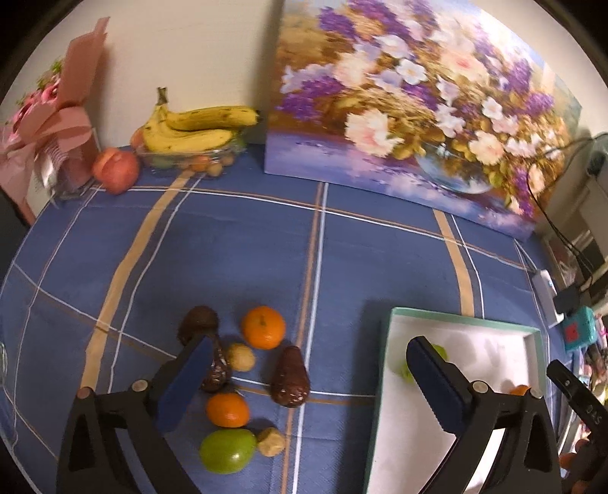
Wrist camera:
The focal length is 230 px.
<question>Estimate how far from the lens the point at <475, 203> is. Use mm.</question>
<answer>334mm</answer>
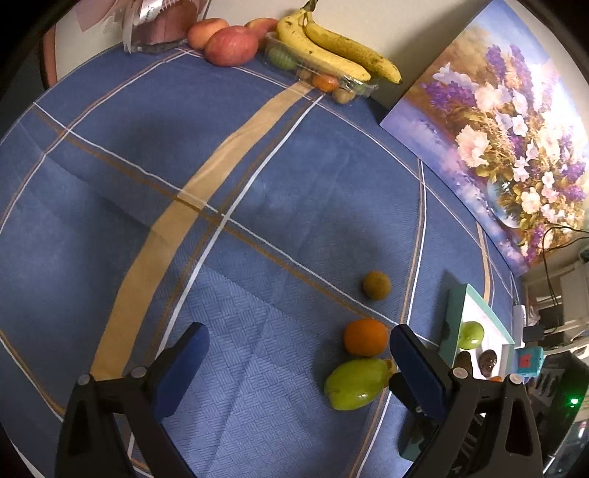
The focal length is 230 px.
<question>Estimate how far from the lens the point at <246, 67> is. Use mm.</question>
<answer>238mm</answer>
